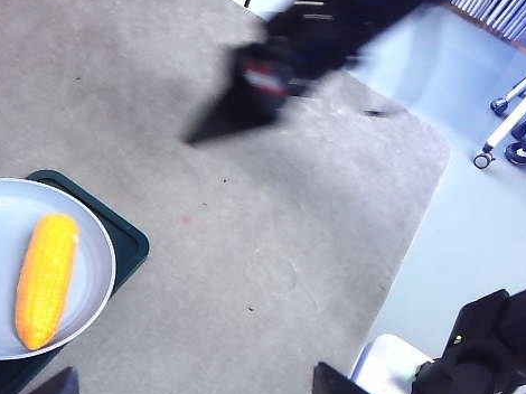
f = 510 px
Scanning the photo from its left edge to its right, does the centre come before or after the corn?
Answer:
after
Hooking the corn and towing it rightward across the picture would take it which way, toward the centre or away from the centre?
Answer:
toward the centre
